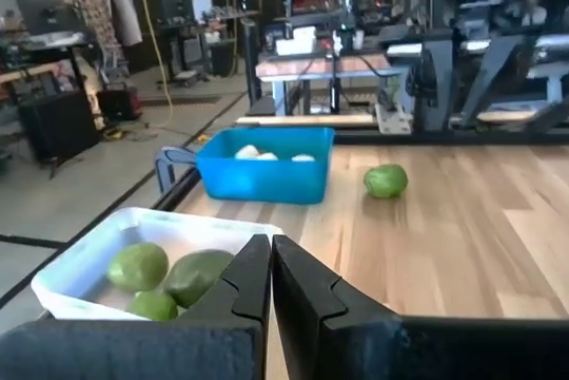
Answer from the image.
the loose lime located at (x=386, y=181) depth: 43.4 centimeters
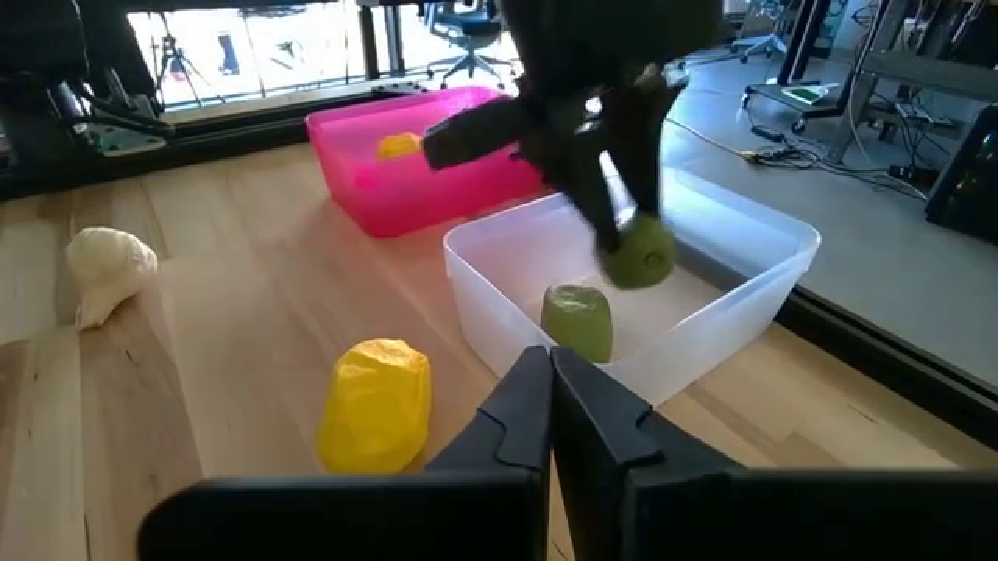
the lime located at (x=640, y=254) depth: 28.2 centimeters
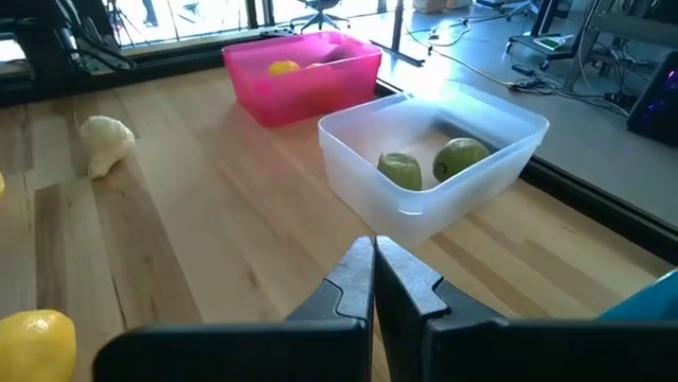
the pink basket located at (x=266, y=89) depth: 38.4 centimeters
